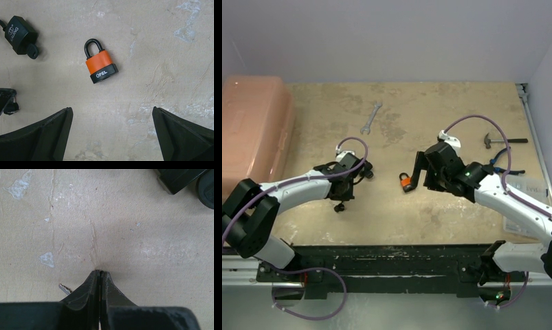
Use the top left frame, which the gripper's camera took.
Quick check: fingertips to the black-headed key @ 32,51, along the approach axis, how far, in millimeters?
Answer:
146
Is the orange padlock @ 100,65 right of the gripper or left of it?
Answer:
left
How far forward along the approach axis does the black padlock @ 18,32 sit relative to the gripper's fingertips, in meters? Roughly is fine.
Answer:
0.16
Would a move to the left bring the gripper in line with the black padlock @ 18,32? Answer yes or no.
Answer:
Yes
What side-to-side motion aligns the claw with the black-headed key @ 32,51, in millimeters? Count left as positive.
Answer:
+152
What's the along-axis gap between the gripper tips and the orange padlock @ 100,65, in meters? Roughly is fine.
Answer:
0.10
